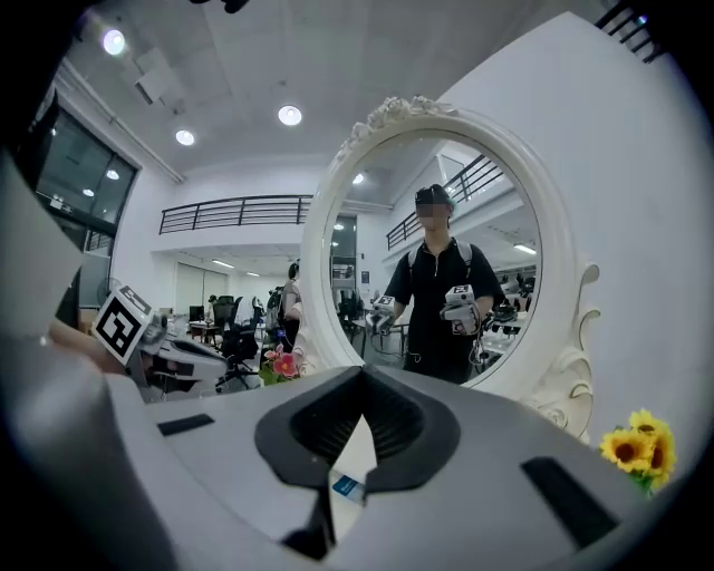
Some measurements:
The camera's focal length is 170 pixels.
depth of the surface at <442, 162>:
351.4 cm
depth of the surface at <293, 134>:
316.4 cm
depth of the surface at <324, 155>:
384.8 cm
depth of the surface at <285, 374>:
35.1 cm
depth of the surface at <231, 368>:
158.8 cm
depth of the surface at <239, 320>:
188.5 cm
